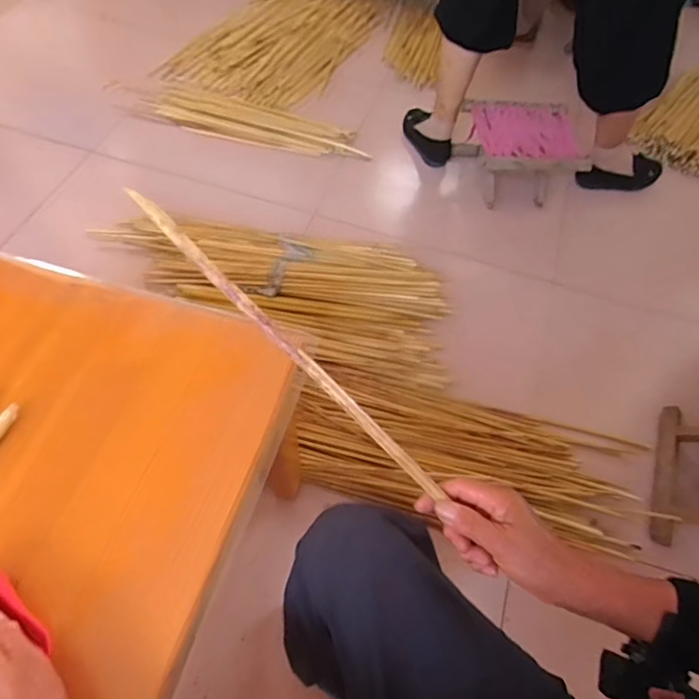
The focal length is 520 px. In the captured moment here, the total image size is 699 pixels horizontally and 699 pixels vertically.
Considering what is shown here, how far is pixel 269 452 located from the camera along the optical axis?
0.49 m

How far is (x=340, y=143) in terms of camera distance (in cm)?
133.3

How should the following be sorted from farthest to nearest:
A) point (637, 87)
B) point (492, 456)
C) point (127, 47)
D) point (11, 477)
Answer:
point (127, 47), point (637, 87), point (492, 456), point (11, 477)

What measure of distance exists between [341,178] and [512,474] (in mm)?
853

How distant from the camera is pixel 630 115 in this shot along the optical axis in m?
1.11

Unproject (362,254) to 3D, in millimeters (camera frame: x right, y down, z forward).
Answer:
(31, -202, 1139)

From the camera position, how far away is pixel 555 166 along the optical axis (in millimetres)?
1194

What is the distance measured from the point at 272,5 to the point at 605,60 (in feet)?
3.28

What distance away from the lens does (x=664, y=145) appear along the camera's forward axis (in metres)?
1.32

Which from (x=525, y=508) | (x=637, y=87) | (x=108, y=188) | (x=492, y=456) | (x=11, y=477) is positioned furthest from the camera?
(x=108, y=188)

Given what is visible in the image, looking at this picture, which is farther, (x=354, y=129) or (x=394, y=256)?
(x=354, y=129)

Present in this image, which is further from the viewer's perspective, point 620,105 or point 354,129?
point 354,129

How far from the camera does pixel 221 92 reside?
141.9 centimetres

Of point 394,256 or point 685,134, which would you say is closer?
point 394,256

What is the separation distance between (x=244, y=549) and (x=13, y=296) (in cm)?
49.3

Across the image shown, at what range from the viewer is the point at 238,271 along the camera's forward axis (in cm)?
108.8

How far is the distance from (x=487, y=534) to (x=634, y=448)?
2.274 feet

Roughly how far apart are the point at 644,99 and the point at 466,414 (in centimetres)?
73.8

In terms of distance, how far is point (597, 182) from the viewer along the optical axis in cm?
128.0

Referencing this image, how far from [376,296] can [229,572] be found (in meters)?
0.60

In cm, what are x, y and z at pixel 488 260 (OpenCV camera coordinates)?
(34.3, -21.6, 128.1)

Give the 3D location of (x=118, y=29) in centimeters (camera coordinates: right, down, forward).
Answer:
(-65.9, -91.5, 158.5)

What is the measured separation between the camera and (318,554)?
1.446 ft
